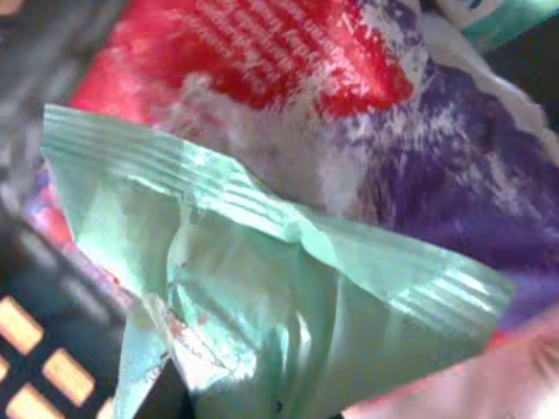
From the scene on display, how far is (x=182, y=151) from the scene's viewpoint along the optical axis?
0.310 feet

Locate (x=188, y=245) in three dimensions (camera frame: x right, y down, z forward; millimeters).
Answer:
(-18, 7, 89)

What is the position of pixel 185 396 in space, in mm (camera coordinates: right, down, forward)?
(-14, 28, 71)

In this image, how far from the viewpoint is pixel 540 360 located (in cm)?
13.0

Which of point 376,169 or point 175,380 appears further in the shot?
point 376,169

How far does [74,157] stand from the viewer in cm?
9.7

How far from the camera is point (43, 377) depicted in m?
0.207

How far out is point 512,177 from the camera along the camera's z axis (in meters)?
0.105

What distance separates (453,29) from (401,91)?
0.094 feet

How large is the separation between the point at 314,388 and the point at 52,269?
18.8 centimetres

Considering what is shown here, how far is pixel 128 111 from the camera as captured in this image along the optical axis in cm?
10.6

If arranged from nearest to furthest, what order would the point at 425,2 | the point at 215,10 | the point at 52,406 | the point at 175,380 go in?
the point at 175,380 → the point at 215,10 → the point at 425,2 → the point at 52,406

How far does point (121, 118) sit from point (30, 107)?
0.104m

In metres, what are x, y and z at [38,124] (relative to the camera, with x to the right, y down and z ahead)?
(-0.101, -0.036, 0.187)

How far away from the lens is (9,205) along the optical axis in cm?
21.0

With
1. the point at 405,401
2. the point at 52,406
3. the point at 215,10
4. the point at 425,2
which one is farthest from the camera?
the point at 52,406

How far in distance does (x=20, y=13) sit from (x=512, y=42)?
0.512ft

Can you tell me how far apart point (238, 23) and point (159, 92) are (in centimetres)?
2.3

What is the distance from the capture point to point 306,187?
0.103m

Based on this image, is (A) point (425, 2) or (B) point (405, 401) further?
(B) point (405, 401)

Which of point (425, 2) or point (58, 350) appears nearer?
point (425, 2)

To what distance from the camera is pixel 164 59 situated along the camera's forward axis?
101mm

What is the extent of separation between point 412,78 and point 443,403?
9.9 cm
